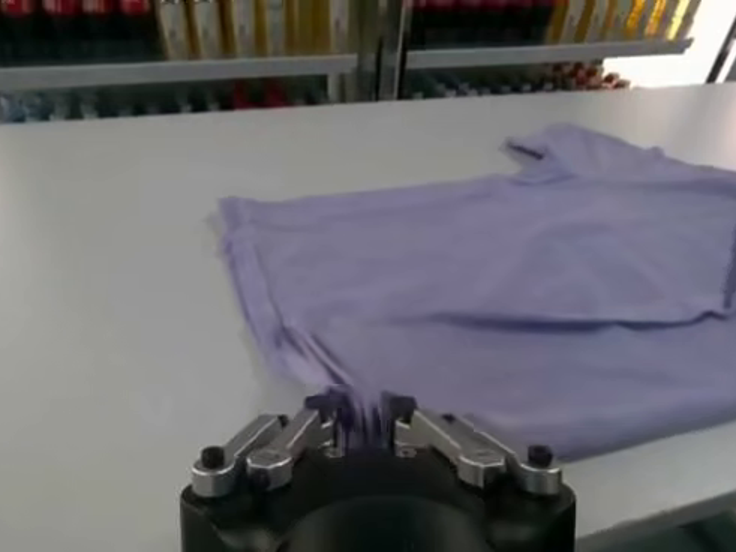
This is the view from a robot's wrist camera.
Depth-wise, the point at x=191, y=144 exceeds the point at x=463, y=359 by 229 millimeters.
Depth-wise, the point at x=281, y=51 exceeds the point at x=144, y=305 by 761 millimeters.
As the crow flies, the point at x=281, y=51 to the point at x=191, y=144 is 662 millimeters.
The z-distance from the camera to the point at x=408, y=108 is 674 millimeters.
